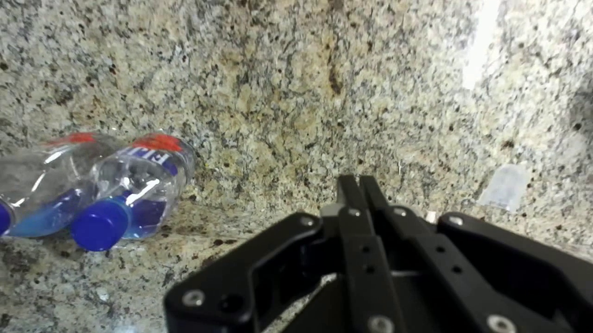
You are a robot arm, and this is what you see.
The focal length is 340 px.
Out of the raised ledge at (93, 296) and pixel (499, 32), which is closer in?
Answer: raised ledge at (93, 296)
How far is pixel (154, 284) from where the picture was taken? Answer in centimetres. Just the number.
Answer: 31.5
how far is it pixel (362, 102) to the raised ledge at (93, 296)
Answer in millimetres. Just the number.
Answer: 337
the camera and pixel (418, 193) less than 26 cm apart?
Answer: No.
